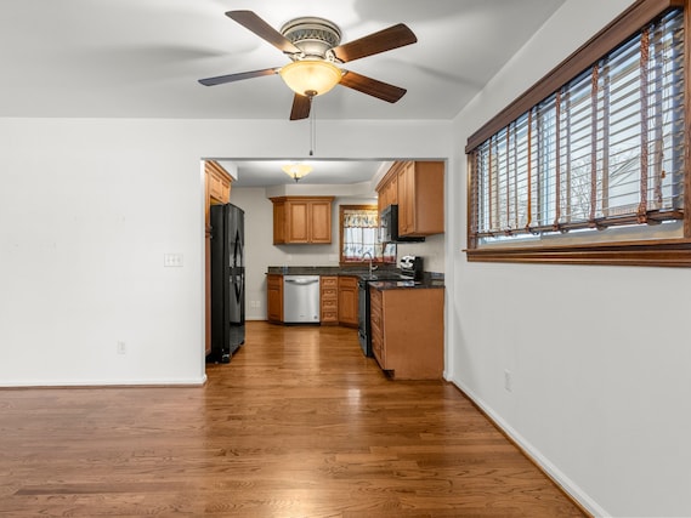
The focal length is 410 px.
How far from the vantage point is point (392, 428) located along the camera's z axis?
8.87 ft

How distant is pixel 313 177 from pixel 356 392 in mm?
3817

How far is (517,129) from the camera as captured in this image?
102 inches

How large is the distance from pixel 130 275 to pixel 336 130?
7.28ft

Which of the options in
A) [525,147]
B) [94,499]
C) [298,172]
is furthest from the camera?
[298,172]

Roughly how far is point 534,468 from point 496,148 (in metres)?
2.02

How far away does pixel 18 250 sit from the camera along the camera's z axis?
11.3ft

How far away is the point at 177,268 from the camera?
3585mm

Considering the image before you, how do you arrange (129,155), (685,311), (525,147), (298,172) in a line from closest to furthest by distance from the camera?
(685,311) → (525,147) → (129,155) → (298,172)

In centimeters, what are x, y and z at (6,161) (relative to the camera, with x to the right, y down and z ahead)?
(-290, -83, 342)

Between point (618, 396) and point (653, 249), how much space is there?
2.02ft

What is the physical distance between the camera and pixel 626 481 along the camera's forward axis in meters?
1.65

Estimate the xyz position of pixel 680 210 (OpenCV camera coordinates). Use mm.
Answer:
(1101, -160, 1405)

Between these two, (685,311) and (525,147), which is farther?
(525,147)

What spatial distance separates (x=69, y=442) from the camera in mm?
2462

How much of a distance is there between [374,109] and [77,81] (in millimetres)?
2159

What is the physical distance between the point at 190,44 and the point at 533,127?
6.56ft

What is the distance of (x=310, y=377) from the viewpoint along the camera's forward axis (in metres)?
3.81

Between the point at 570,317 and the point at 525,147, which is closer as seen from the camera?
the point at 570,317

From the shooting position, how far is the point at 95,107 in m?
3.21

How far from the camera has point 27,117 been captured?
3.39 m

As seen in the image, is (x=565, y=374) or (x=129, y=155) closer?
(x=565, y=374)

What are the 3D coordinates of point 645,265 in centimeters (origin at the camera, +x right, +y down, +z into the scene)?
(107, 2, 152)
